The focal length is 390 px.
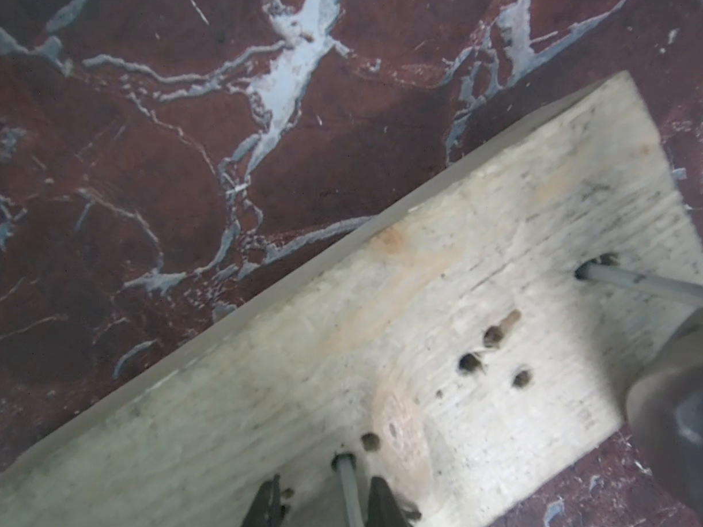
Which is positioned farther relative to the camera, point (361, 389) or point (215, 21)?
point (215, 21)

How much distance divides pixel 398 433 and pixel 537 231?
0.197 ft

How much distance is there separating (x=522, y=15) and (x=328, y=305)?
0.401 feet

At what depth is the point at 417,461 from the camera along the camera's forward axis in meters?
0.101

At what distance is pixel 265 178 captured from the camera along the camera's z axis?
0.129 meters

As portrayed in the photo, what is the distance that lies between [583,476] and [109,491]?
0.543 ft

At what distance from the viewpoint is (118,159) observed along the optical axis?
121 mm

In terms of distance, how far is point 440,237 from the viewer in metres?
0.099

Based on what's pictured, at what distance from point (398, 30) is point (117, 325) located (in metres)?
0.132

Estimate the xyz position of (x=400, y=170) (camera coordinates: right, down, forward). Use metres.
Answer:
(0.016, -0.030, 0.138)

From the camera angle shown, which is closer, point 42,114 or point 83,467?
point 83,467

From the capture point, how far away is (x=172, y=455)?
8.9 cm

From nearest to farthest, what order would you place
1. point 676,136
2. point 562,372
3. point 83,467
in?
point 83,467, point 562,372, point 676,136

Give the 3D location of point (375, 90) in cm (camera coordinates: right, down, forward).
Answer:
(0.8, -5.5, 13.5)

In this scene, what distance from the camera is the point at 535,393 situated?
10.6cm

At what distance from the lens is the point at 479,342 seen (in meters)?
0.103

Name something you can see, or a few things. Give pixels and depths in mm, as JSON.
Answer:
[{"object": "spare nail", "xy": [353, 522], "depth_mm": 84}]

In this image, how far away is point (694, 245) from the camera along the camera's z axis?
4.44 inches
